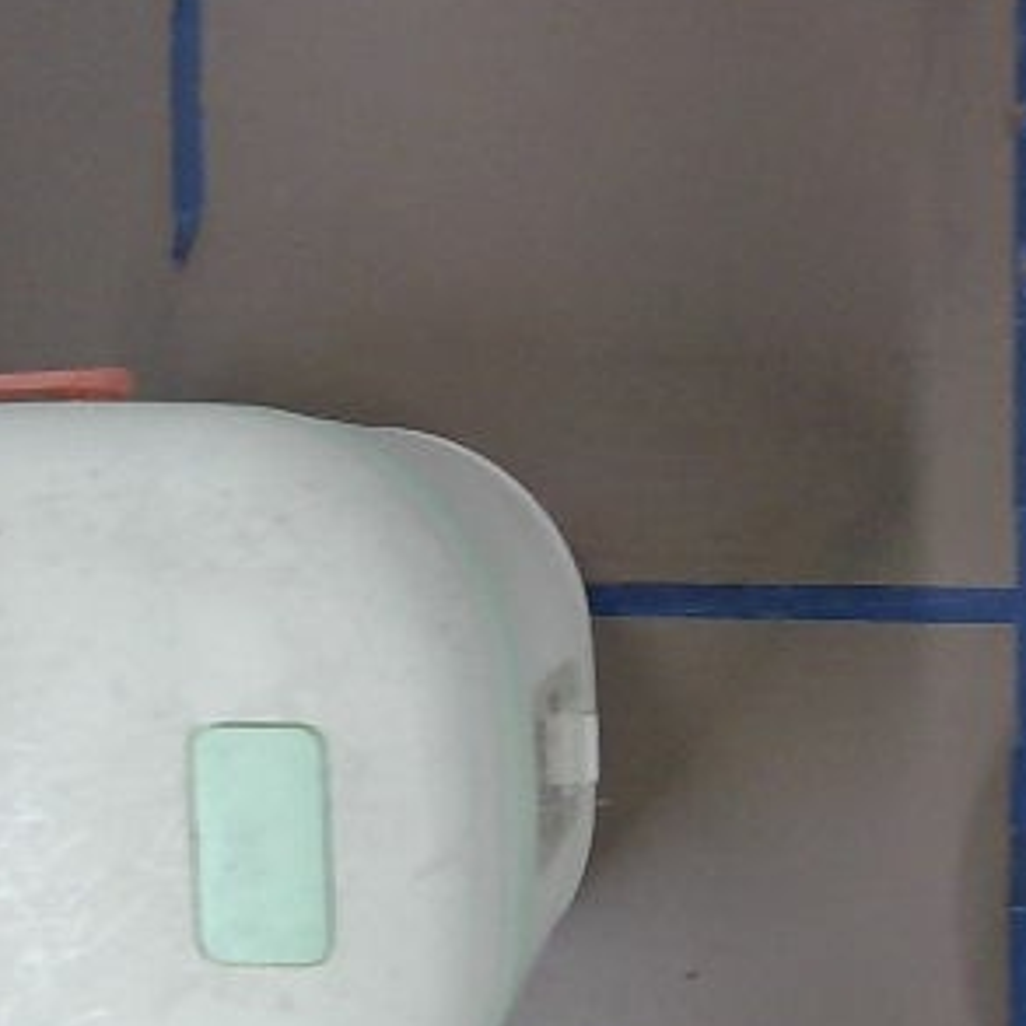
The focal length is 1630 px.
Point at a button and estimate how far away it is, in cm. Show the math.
Pixel: (257, 775)
Edge pixels: (257, 725), (264, 963)
Size in the image = sqrt((264 - 257)**2 + (963 - 725)**2) = 238 px
True size ~ 4.4 cm
Distance = focal length * true size / size in the image = 1630 * 4.4 / 238 = 30.1 cm
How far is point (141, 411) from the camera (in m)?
0.314
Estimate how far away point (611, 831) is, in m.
0.477
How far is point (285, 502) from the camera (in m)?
0.298
